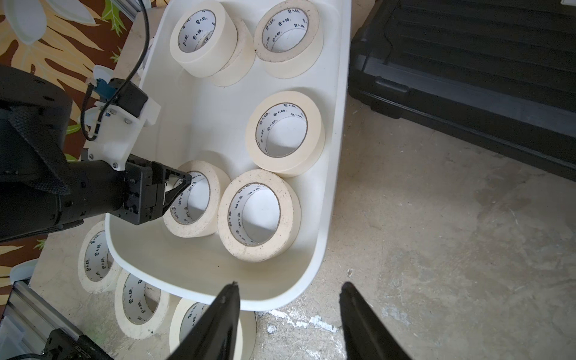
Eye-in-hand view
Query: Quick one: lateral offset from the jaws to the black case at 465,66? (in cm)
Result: 17 right
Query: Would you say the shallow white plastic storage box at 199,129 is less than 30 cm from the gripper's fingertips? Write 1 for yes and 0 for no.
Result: 0
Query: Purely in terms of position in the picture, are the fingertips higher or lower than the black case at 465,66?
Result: lower
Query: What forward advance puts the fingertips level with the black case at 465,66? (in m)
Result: 0.16
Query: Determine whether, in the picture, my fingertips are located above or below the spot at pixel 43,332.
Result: above
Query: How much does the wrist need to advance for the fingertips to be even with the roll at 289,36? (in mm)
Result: 375
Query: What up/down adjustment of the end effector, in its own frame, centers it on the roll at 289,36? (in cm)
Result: 14 up
